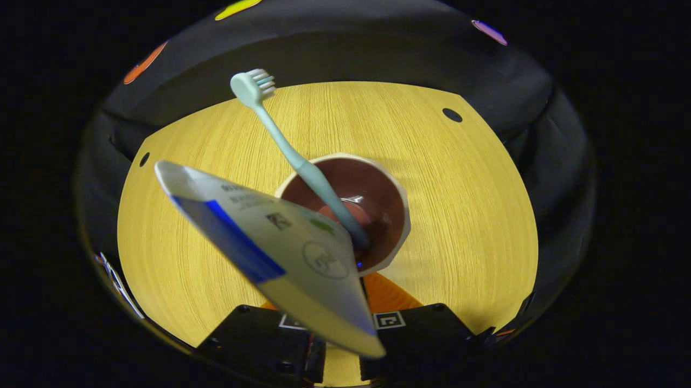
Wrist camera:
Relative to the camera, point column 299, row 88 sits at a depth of 49.0 cm.
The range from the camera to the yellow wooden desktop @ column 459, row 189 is 35.9 cm.
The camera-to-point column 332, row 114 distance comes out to 44.0 cm.
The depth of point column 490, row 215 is 33.1 cm.
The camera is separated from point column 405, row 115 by 44.5 cm.
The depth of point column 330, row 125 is 42.3 cm.
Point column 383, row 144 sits 40.1 cm from the camera.
